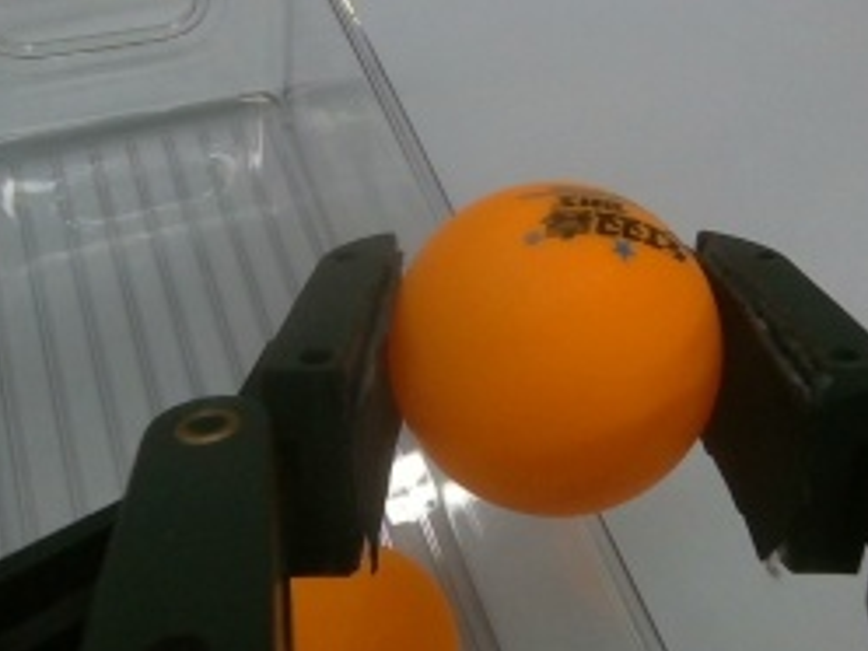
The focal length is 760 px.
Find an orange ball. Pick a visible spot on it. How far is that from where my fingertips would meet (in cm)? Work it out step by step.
Where the fingertips would meet: at (537, 299), depth ~ 11.4 cm
Orange ball: at (558, 316), depth ~ 6.7 cm
Ahead = object depth - fingertip depth = 6.7 - 11.4 = -4.7 cm
Right of the fingertips ~ -0.2 cm
Down from the fingertips ~ -0.2 cm
Straight-line distance = sqrt(ahead**2 + right**2 + down**2) = sqrt((-4.7)**2 + (-0.2)**2 + (-0.2)**2) = 4.7 cm
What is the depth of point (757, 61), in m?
0.297
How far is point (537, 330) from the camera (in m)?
0.067
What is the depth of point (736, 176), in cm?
26.3
